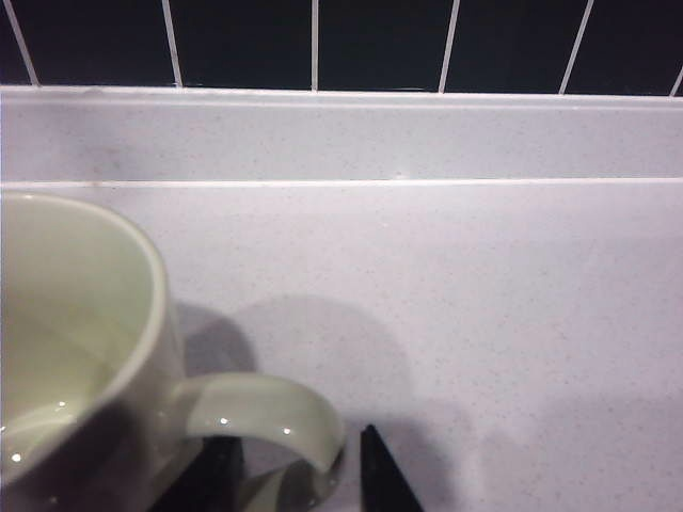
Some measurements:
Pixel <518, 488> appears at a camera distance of 16.7 centimeters.
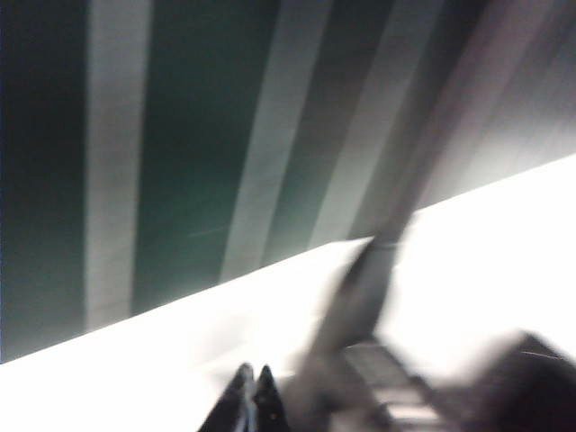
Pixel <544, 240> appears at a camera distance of 52.5 centimeters.
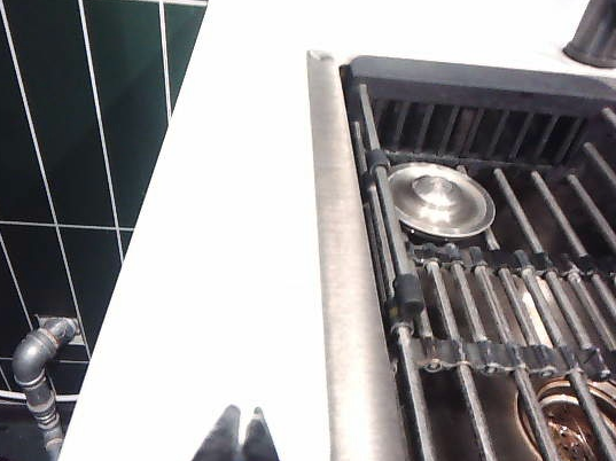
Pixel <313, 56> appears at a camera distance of 40.7 centimeters.
